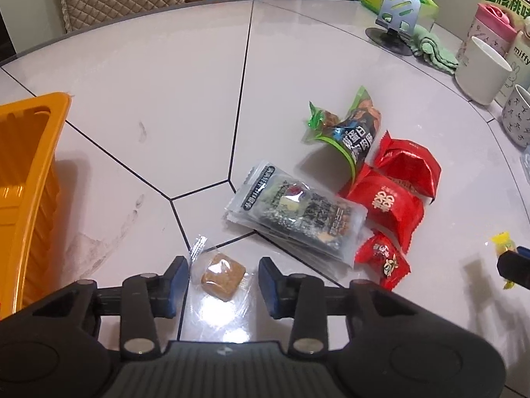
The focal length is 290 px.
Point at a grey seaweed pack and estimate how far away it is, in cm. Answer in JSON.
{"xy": [296, 213], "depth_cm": 17.2}
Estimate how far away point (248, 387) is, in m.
0.05
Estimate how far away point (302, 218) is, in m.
0.17
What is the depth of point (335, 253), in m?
0.16
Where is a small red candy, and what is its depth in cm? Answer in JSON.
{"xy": [383, 260], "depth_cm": 15.9}
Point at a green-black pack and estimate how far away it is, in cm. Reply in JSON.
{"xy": [352, 134], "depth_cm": 20.4}
